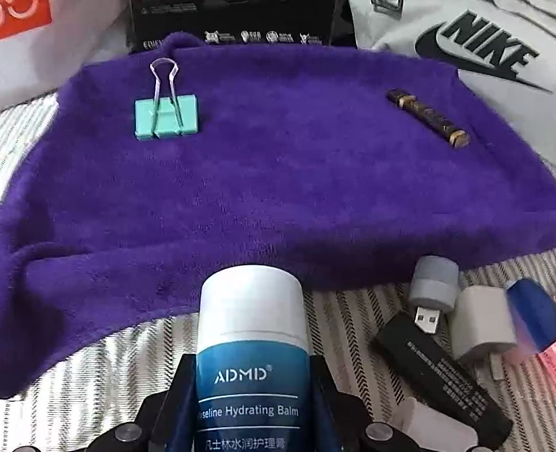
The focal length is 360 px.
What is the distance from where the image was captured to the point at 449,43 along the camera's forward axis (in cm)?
28.9

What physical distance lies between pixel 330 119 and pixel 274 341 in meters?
0.20

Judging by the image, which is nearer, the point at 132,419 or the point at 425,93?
the point at 132,419

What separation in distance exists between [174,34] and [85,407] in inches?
10.94

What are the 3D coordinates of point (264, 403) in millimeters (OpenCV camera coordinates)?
(-3, 45, 83)

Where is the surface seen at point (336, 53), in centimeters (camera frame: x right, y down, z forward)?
(5.2, -15.2, 28.2)

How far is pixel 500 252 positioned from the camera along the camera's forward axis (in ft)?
0.57

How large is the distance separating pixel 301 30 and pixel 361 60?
9.8 centimetres

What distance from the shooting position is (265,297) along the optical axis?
104mm

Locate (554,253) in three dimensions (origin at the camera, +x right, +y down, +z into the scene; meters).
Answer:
(0.203, 0.011, 0.201)

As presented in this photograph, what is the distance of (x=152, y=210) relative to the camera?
178 mm

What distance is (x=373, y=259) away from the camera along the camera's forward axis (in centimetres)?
15.0

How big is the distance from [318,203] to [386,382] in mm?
101

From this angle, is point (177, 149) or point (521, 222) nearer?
point (521, 222)

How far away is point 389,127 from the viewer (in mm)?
261

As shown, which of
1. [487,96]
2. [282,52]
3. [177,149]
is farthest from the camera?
[487,96]

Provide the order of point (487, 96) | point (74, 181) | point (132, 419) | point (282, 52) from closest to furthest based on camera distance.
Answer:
point (132, 419)
point (74, 181)
point (282, 52)
point (487, 96)

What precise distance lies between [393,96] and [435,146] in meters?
0.06

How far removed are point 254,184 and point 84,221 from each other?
9.5cm

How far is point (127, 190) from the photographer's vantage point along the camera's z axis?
0.18 metres

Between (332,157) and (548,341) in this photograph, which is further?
(332,157)

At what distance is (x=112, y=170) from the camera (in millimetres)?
193

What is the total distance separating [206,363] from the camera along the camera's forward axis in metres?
0.09
